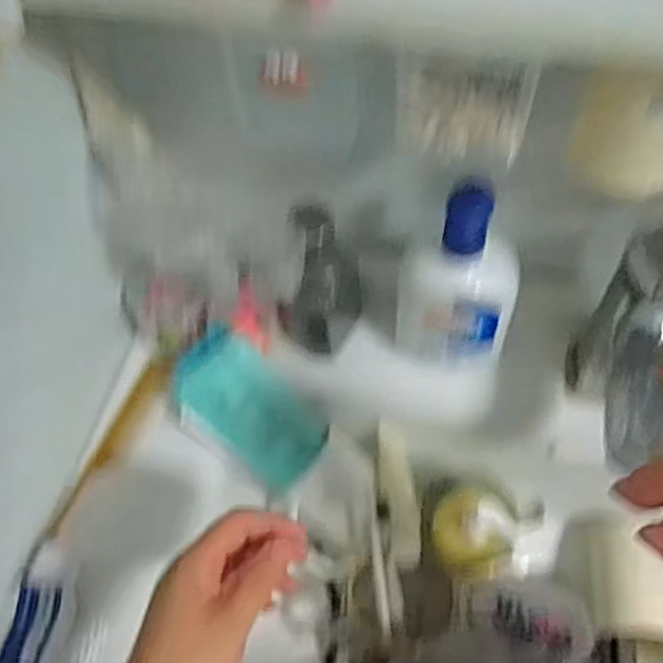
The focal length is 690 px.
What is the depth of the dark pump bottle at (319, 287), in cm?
54.2
